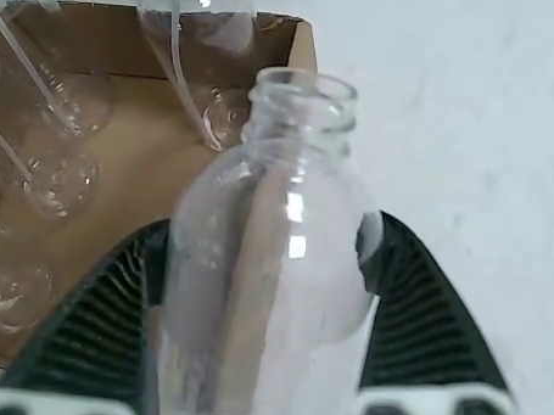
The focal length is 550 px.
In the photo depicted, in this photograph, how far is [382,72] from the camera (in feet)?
1.01

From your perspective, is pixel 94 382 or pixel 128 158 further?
pixel 128 158

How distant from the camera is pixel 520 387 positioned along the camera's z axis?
0.720ft

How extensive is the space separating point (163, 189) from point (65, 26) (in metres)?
0.10

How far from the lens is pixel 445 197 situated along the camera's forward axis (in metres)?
0.27

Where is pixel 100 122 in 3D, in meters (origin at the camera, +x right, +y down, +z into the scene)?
(-0.103, -0.050, 0.320)

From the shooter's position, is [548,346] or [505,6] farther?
[505,6]

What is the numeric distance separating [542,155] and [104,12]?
233 millimetres

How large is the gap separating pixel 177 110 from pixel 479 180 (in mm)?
173

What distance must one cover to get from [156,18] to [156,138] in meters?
0.12

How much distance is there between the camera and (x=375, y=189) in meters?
0.28

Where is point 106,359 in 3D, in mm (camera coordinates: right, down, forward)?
(-29, 26, 95)

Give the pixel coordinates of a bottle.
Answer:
[289,155]

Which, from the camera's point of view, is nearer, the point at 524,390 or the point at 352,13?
the point at 524,390

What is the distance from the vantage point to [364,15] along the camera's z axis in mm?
333

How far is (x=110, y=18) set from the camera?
28.6cm

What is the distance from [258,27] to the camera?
0.25m

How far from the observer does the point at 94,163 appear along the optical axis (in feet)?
1.01
